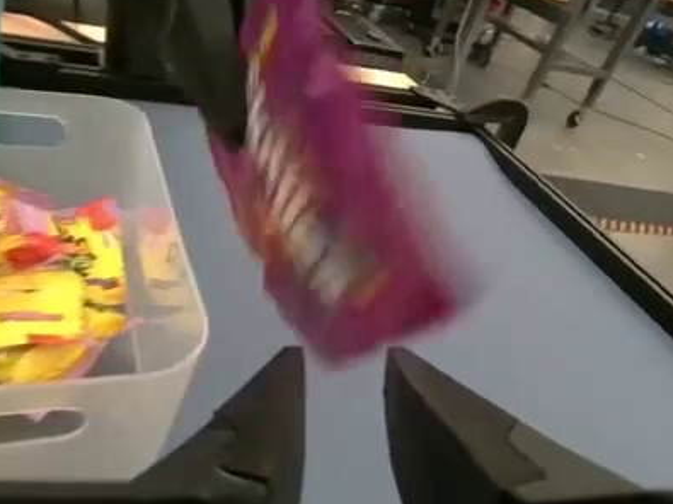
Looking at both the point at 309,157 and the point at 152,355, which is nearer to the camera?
the point at 309,157

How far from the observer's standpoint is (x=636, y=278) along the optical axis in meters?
0.459

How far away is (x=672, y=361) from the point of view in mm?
401

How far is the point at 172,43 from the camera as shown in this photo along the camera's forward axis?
0.438 feet

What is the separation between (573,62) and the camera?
3.870m

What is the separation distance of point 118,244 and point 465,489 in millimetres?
276

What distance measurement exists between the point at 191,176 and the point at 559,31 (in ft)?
12.339

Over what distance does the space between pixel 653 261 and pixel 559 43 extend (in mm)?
1699

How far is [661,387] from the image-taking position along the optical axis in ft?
1.226

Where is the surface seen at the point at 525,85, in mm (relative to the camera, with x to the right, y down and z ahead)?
(1310, -1159, 4001)

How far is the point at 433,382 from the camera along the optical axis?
88 millimetres

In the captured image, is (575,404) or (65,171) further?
(575,404)

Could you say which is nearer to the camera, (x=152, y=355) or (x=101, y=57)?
(x=152, y=355)

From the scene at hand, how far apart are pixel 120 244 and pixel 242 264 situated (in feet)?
0.250

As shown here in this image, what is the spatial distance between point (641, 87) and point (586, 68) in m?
1.432

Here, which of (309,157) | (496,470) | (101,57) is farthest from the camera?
(101,57)

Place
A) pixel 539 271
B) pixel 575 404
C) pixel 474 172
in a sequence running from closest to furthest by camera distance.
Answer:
pixel 575 404 < pixel 539 271 < pixel 474 172

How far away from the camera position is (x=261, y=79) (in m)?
0.124

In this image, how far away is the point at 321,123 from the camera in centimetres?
11.0

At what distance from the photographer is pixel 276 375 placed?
0.088 metres

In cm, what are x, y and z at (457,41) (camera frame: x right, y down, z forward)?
(77.9, -137.2, 371.5)

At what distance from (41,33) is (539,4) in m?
3.673

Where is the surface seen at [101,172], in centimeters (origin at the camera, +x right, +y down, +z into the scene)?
(-13.6, -4.6, 31.0)
